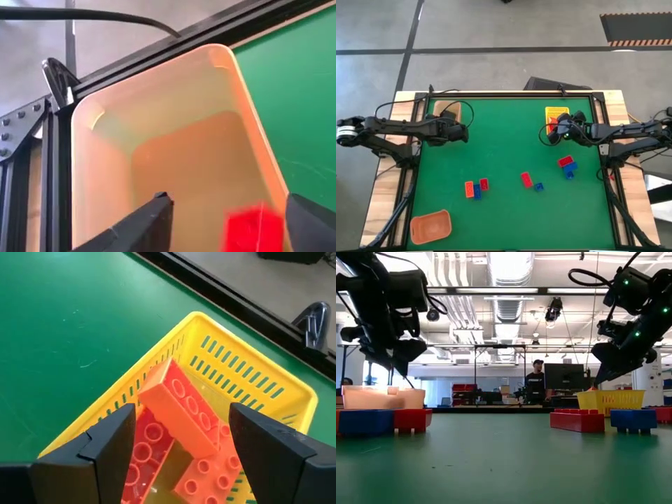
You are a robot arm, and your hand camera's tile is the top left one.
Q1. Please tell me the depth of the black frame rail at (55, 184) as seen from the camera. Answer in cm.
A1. about 27.8 centimeters

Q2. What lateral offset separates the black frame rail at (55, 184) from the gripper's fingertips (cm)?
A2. left 16.0 centimeters

